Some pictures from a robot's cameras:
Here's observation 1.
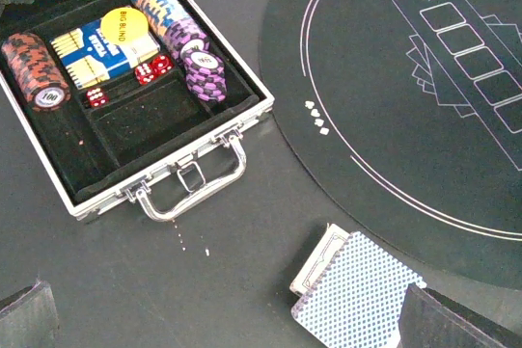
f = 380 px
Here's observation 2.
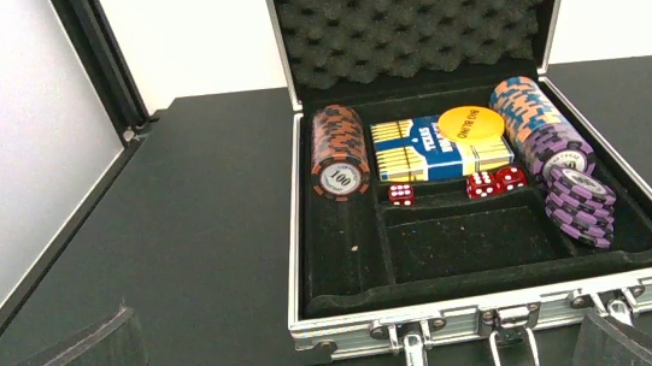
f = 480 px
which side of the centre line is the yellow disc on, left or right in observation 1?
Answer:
Left
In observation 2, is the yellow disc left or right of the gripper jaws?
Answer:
Right
